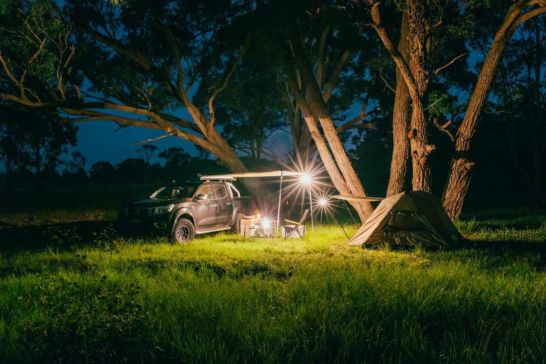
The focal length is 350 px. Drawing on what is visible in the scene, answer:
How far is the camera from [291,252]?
750cm

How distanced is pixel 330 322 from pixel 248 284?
152 centimetres

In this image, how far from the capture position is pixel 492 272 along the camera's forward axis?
5387 millimetres

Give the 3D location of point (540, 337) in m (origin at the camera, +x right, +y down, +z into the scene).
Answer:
(2.44, 1.42, 3.19)

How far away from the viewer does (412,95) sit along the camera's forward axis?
9.61m

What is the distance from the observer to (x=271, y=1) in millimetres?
12523

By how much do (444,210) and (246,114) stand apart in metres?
16.5

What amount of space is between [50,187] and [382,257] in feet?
106

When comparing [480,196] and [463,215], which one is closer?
[463,215]

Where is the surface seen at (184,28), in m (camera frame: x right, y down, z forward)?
(-3.41, -5.89, 13.41)

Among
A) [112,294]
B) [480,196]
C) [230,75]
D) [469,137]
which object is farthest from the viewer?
[480,196]

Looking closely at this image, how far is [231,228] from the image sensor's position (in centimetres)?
1107

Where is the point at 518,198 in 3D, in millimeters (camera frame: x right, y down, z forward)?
(16175, 1094, 23000)

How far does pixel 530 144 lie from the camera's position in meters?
22.9

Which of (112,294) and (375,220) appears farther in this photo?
(375,220)

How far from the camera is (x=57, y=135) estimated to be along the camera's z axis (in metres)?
24.3

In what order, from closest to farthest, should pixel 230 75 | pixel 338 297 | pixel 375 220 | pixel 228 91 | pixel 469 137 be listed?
pixel 338 297 < pixel 375 220 < pixel 469 137 < pixel 230 75 < pixel 228 91

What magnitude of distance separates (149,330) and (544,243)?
8.66 meters

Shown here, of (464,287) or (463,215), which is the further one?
(463,215)

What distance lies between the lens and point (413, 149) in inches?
388

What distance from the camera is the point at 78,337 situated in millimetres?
3098

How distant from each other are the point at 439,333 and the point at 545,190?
2548cm

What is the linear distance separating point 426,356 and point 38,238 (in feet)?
33.7
